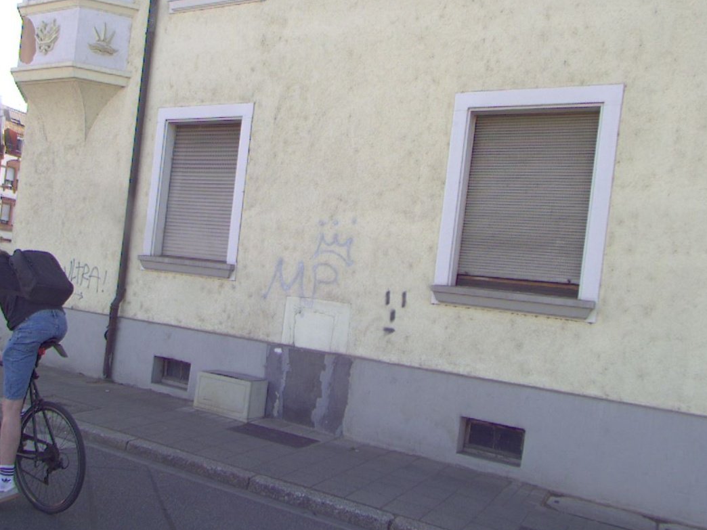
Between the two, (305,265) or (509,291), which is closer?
(509,291)

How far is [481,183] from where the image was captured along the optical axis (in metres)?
7.06

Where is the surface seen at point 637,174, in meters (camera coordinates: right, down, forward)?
(2.51, -0.77, 6.37)

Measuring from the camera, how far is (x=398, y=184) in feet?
23.8

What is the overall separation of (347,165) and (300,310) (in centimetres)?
164

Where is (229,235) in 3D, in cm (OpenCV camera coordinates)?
(-154, -35, 823)

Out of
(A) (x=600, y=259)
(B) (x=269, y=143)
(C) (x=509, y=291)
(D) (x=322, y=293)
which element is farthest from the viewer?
(B) (x=269, y=143)

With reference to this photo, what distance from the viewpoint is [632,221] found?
6.30 m

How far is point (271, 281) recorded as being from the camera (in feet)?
25.7

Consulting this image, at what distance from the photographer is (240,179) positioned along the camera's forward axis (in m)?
8.10

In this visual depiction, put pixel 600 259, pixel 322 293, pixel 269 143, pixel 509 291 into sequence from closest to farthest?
pixel 600 259 → pixel 509 291 → pixel 322 293 → pixel 269 143

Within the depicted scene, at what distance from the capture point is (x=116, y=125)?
9.09m

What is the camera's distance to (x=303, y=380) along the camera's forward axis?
7.41 meters

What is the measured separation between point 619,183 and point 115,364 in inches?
248

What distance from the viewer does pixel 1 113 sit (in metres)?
64.7

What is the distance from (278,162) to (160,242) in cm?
205

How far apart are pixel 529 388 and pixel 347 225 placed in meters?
2.50

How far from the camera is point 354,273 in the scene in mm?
7406

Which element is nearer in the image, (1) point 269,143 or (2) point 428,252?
(2) point 428,252

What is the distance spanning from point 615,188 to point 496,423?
234cm

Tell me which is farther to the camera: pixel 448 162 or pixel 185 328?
pixel 185 328

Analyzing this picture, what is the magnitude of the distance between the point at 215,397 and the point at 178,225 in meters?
2.46

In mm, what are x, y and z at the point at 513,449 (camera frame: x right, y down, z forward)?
(2100, 2353, 9067)
